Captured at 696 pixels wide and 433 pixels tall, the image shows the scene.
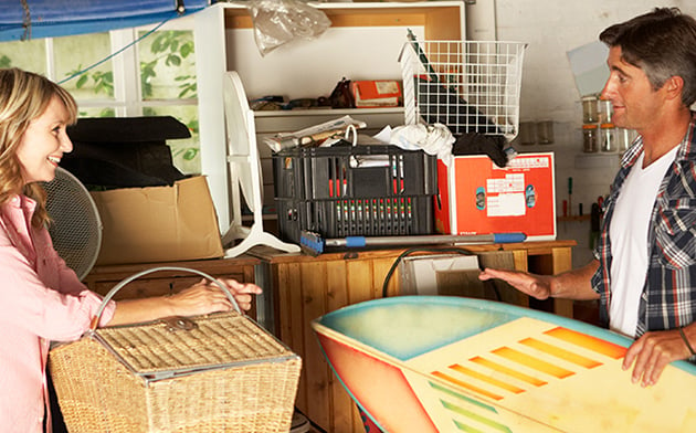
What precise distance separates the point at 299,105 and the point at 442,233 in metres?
1.19

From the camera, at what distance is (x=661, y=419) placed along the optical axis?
2.02 m

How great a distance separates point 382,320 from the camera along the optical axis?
2.58m

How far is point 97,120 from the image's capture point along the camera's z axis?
10.5 feet

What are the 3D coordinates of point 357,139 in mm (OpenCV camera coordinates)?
(35, -284, 3266)

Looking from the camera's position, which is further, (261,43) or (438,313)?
(261,43)

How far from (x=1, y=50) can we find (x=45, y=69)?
0.21 metres

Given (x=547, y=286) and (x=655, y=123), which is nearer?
(x=655, y=123)

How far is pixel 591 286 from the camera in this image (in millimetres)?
2438

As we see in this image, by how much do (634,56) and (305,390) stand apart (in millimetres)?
1634

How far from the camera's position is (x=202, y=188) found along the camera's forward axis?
313cm

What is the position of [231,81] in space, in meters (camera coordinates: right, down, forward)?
(-0.44, -0.51, 3.33)

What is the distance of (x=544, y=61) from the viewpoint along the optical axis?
467 cm

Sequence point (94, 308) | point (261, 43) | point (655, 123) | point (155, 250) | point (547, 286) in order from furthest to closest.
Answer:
point (261, 43) → point (155, 250) → point (547, 286) → point (655, 123) → point (94, 308)

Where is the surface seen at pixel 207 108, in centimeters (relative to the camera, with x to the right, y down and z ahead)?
(-67, -52, 422)

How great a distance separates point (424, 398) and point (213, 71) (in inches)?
87.7

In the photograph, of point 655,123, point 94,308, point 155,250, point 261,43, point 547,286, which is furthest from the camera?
point 261,43

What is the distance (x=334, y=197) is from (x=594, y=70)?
2.15m

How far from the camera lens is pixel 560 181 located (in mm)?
4758

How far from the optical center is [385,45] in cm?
445

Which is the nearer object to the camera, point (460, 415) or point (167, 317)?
point (167, 317)

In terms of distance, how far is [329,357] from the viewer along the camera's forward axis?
9.10 ft

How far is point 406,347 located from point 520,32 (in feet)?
8.54
